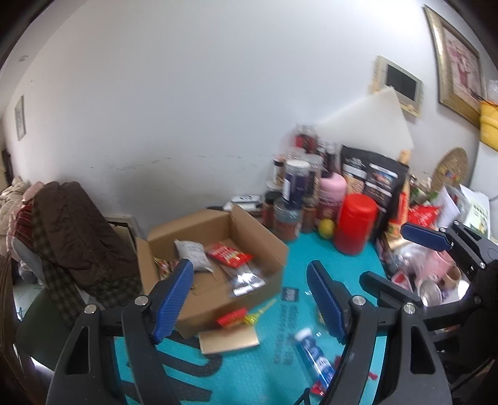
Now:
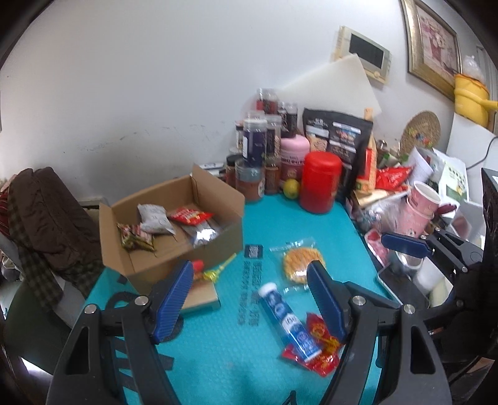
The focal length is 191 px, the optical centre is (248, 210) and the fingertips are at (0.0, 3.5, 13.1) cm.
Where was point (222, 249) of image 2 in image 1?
[262, 294]
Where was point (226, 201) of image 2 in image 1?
[268, 247]
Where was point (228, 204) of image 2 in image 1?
[270, 250]
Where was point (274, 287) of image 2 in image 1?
[309, 332]
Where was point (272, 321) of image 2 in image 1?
[304, 361]
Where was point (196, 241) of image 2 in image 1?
[237, 285]
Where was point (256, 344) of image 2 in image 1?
[288, 380]
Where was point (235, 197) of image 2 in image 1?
[278, 246]
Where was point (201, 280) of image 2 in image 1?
[243, 324]
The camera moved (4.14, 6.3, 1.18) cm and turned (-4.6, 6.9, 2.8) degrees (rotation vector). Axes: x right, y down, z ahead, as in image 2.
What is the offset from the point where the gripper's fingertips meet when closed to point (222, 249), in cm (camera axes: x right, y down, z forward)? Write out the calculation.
In image 1: (262, 294)
Lens distortion: too large to triangulate
Depth ≈ 34.4 cm
Right of the camera ≈ -4.7 cm
Down from the camera ≈ 7.2 cm
Offset = (right, down, depth) − fingertips = (-4.7, 7.2, 34.4) − (0.0, 3.5, 13.1) = (-4.7, 3.7, 21.3) cm
If I closed now, would that point be between the fingertips? no
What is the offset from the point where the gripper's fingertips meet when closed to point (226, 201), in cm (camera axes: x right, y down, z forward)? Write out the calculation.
In image 1: (268, 247)
Lens distortion: small
Without the rotation = (268, 247) rotated by (4.6, -6.9, -2.8) degrees = (246, 231)
Parallax in y = 231 − 201 = 30 px
Pixels from centre = 231 − 210 = 21 px
Depth = (focal length × move down − pixels from centre × move ahead) / parallax = (191 × 6.3 − 21 × 1.18) / 30 = (1203.3 − 24.78) / 30 = 1178.52 / 30 = 39.3 cm
Right of the camera ≈ -4.5 cm
Down from the camera ≈ -2.0 cm
Offset = (right, down, depth) − fingertips = (-4.5, -2.0, 39.3) − (0.0, 3.5, 13.1) = (-4.5, -5.5, 26.2) cm
If I closed now, would that point be between the fingertips? no
